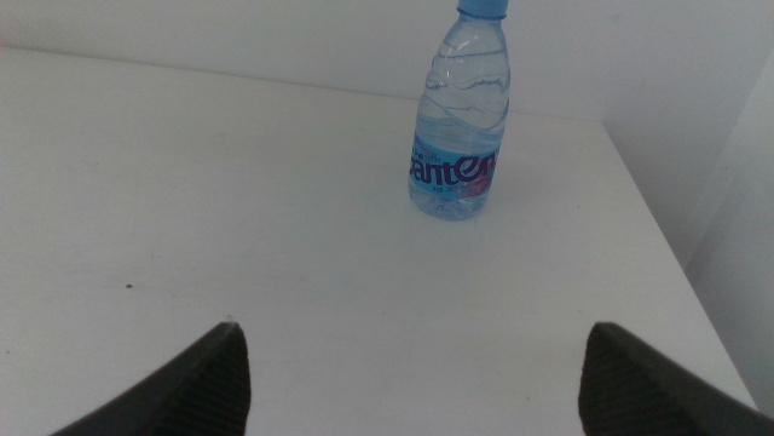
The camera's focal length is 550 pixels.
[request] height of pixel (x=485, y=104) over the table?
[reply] Its height is 9.4 cm.
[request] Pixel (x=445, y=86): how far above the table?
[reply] It's 10.1 cm up.
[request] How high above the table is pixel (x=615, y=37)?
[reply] It's 9.4 cm up.
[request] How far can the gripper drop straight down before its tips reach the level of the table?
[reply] The tips are 14.3 cm up.
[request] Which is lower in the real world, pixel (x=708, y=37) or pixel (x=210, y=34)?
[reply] It's pixel (x=210, y=34).
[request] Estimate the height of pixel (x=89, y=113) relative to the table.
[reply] Its height is 0.0 cm.
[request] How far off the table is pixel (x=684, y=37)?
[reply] It's 10.3 cm up.
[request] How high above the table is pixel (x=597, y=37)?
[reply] It's 9.1 cm up.
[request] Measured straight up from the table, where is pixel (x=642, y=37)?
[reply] It's 9.7 cm up.
